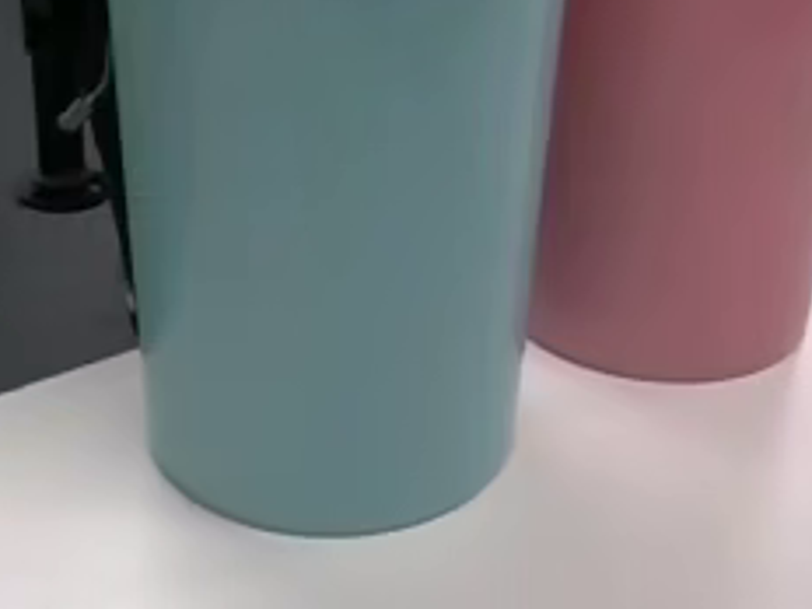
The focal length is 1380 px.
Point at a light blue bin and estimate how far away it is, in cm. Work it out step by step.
Position in the image: (327, 201)
Opposite edges: (124, 182), (540, 182)
Apparent size = 540 - 124 = 416 px
Real size ≈ 14.4 cm
Depth = focal length * real size / apparent size = 1380 * 14.4 / 416 = 47.8 cm
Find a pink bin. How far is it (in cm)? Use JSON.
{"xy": [712, 96], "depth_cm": 53.4}
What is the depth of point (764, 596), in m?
0.491
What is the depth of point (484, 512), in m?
0.530
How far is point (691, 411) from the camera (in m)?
0.595
